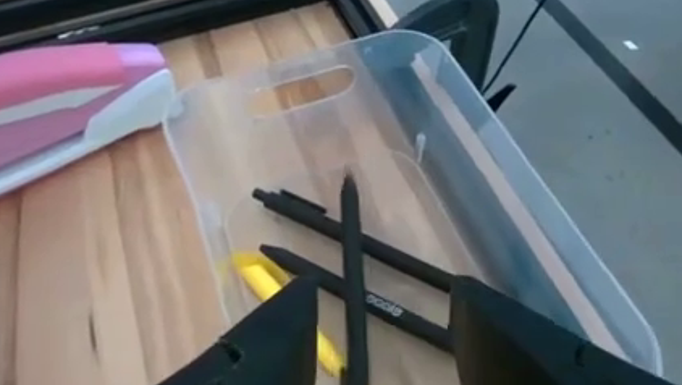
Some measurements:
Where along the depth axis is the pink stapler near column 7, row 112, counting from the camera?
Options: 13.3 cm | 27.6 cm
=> 27.6 cm
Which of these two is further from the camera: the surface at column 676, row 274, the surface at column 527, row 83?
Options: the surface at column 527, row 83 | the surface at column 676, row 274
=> the surface at column 527, row 83
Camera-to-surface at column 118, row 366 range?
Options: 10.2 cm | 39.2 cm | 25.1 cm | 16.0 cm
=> 25.1 cm
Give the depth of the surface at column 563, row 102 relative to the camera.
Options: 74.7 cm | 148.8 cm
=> 148.8 cm
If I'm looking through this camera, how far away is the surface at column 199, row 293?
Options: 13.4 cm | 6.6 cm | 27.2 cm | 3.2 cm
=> 27.2 cm
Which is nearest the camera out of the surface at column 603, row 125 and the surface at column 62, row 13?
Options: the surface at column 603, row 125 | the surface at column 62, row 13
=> the surface at column 62, row 13
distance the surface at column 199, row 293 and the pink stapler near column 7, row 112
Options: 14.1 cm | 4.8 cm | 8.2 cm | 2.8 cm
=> 14.1 cm
